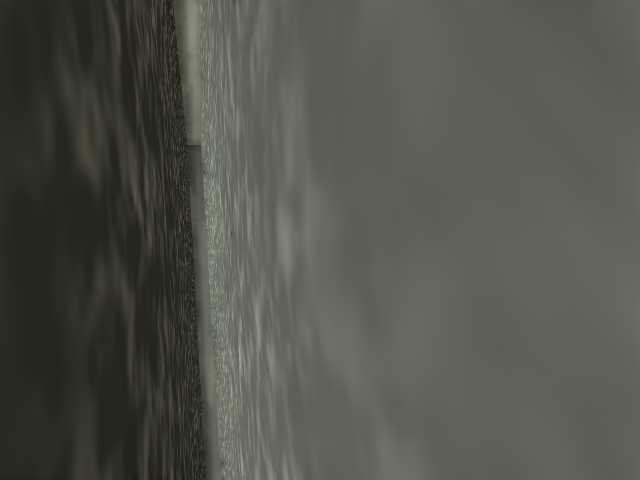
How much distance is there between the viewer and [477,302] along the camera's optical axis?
90mm

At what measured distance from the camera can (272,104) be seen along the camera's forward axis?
304 millimetres

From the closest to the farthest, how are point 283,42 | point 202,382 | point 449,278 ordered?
point 449,278
point 283,42
point 202,382

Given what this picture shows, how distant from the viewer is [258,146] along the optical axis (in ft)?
1.25

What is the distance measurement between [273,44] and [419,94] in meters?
0.21

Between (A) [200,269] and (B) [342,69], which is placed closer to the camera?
(B) [342,69]

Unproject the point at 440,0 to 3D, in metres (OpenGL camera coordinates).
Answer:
(0.026, 0.051, -0.097)

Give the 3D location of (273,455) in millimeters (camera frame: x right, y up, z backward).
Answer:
(-41, -190, -399)

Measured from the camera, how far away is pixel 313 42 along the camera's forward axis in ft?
0.64

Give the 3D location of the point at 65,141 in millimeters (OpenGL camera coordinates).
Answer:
(-98, 38, -174)

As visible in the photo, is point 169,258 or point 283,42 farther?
point 169,258

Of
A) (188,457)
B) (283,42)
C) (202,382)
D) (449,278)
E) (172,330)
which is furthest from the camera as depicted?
(202,382)

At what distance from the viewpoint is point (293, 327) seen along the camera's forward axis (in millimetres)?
276

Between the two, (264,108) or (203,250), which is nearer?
(264,108)

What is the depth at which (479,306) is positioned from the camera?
89 millimetres

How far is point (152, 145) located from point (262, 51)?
0.856 feet

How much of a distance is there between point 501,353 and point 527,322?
0.01 metres

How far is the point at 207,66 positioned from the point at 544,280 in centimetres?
144.3

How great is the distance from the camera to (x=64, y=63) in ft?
0.59

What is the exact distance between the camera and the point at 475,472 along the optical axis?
9.4cm

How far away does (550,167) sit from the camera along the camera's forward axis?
6.9 centimetres

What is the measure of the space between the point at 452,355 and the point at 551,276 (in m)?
0.04
